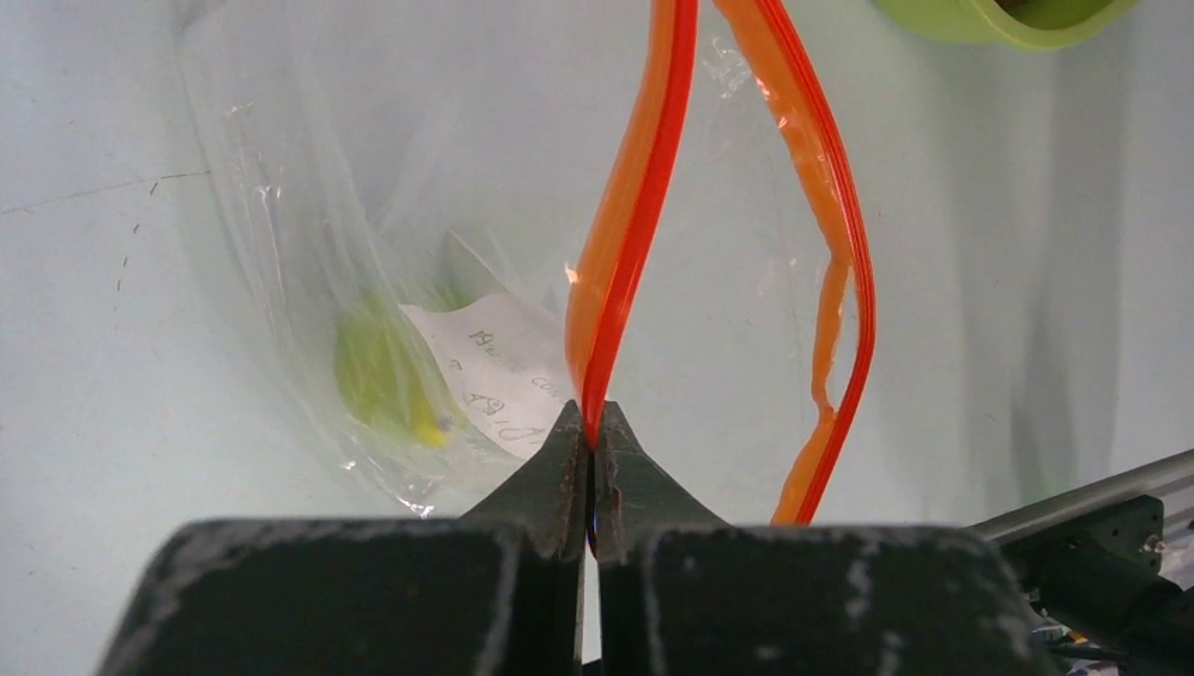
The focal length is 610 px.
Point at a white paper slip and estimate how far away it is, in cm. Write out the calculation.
Location: (493, 375)
Edge pixels: (450, 391), (559, 325)
Apparent size = √((559 - 450)² + (391 - 325)²) = 127 px
Physical size ≈ 6.5 cm
Depth = focal length · physical size / apparent size = 610 · 6.5 / 127 = 31.2 cm
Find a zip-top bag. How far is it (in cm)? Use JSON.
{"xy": [310, 183], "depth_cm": 27.7}
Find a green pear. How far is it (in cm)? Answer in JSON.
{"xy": [373, 375], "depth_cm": 30.0}
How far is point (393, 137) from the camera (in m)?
0.283
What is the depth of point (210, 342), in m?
0.277
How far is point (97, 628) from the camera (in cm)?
28.6
